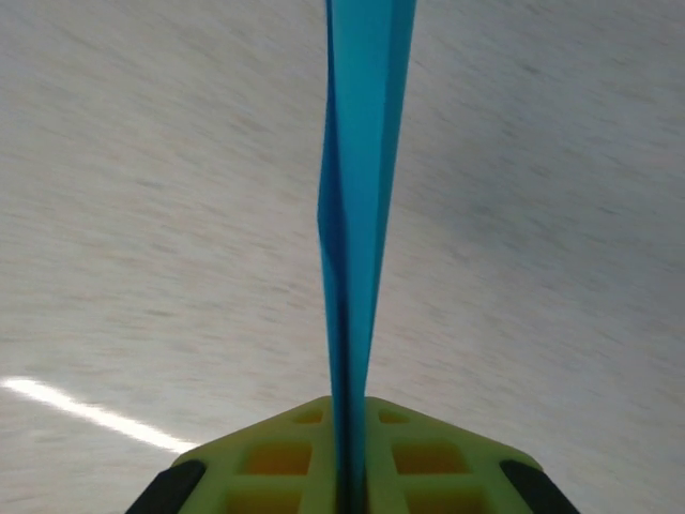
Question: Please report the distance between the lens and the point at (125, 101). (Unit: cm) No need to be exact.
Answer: About 24cm

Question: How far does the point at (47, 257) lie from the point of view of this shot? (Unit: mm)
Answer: About 230mm

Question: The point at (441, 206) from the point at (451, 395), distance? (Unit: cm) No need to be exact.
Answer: About 12cm

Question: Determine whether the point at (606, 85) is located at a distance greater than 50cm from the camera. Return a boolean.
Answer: False

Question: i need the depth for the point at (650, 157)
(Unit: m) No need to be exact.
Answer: About 0.27m

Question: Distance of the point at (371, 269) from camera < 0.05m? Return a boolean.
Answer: False

